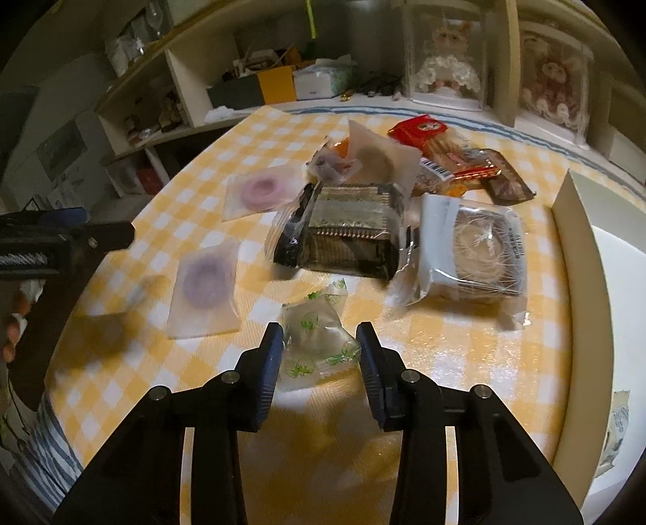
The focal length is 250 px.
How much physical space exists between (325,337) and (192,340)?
0.095 meters

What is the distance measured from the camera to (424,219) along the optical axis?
0.454 ft

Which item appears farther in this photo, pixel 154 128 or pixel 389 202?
pixel 154 128

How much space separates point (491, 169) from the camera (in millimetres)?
175

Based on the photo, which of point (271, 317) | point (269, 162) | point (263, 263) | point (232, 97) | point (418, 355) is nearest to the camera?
point (418, 355)

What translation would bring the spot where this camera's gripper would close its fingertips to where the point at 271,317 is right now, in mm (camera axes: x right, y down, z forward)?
(-30, -4, 22)

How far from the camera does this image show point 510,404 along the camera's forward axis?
9.2cm

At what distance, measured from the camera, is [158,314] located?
16.3cm

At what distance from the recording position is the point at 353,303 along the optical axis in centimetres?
14.9

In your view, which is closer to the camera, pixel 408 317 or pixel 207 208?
pixel 408 317

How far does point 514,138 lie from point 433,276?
28.5 centimetres

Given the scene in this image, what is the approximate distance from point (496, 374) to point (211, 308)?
188 mm

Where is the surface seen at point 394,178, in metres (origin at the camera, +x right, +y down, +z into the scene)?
(0.057, -0.064, 0.171)

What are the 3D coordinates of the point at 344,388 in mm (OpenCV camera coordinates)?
(14, 66, 121)

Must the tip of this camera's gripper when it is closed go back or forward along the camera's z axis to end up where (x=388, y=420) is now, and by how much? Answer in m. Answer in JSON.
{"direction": "back", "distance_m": 0.067}

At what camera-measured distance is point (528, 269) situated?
5.29 inches

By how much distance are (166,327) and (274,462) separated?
4.70 inches

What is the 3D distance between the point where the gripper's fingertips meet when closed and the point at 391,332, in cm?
4.1

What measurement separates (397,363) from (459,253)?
0.255 feet

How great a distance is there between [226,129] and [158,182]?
1.763ft

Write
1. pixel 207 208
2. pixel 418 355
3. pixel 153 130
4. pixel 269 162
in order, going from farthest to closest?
pixel 153 130 → pixel 269 162 → pixel 207 208 → pixel 418 355

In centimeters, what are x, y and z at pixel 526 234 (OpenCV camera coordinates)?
(17.1, -2.5, 15.0)

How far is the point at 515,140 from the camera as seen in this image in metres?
0.216

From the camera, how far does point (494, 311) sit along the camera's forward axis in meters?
0.126

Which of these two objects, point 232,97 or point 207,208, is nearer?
point 207,208

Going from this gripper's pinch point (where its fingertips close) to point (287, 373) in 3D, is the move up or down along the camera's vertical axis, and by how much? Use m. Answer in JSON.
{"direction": "down", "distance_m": 0.020}

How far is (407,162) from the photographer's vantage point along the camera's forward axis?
0.161 meters
